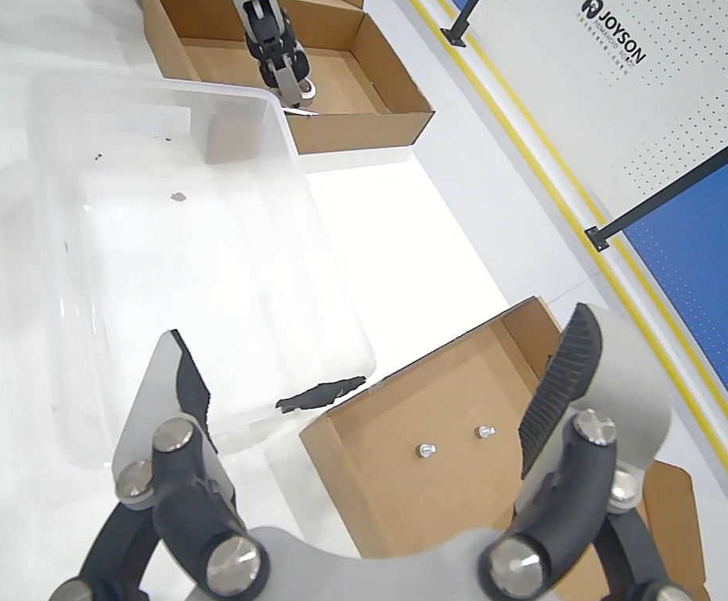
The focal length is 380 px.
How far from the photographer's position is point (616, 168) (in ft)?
5.490

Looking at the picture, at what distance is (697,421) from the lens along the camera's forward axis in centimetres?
156.9

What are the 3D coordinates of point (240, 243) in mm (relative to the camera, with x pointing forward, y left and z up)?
(397, 131, 53)

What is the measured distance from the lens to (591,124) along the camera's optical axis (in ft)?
5.585

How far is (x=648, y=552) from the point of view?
0.070m

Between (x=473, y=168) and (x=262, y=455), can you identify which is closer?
(x=262, y=455)

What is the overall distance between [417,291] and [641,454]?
39.7 cm

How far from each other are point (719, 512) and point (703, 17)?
6.419 ft

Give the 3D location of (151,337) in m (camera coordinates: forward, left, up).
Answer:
(0.327, 0.181, -0.034)

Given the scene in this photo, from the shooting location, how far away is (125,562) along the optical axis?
0.076 metres

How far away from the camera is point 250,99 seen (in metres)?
0.365

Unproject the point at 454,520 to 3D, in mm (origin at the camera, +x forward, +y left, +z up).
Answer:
(364, -85, -216)

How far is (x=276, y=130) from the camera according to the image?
366 millimetres

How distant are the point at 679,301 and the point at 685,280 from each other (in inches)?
4.17

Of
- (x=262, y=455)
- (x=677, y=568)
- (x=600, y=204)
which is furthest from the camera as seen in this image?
(x=600, y=204)

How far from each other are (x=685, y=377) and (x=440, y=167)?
1.460 metres

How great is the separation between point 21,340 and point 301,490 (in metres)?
0.246

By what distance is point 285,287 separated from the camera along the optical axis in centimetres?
39.8

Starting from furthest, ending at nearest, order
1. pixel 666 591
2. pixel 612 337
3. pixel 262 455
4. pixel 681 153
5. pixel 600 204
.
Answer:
pixel 600 204, pixel 681 153, pixel 262 455, pixel 612 337, pixel 666 591

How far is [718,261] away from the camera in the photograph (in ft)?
4.681

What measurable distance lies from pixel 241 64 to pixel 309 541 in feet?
1.855

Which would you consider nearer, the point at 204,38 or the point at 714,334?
the point at 204,38

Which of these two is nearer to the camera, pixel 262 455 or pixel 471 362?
pixel 262 455
